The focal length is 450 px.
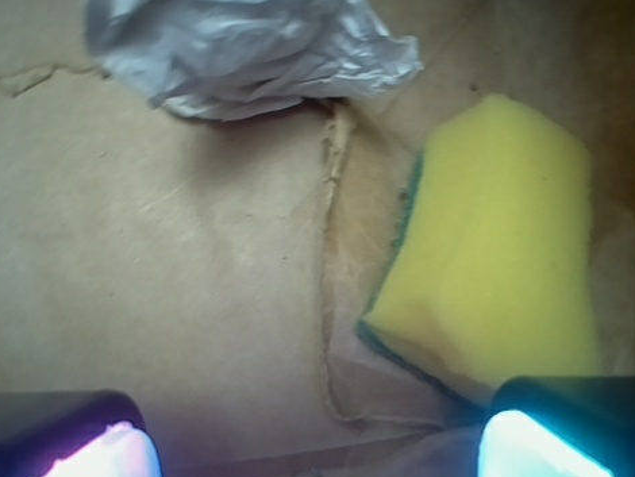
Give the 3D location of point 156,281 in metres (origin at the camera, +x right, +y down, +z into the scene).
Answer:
(-0.036, 0.010, 0.098)

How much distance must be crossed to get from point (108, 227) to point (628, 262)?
0.126 m

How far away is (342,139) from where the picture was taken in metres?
0.107

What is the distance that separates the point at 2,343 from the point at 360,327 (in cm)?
7.9

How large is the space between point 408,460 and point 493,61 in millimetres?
104

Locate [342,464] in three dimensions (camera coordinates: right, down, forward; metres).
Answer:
(0.006, 0.052, 0.099)

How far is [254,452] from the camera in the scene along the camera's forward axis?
0.317 feet

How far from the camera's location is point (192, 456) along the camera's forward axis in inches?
3.72

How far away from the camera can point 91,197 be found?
0.098 metres

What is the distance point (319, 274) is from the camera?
10.4 cm

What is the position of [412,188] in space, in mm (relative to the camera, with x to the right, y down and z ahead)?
(23, -12, 111)

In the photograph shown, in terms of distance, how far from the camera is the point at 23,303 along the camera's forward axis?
0.093 metres

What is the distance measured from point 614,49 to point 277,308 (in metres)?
0.111

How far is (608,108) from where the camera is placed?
11.5 centimetres

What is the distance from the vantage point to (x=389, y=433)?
0.333 ft

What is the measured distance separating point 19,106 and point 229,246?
5.8 cm

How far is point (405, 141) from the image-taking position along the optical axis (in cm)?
11.3

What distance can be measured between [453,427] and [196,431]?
5.9 centimetres
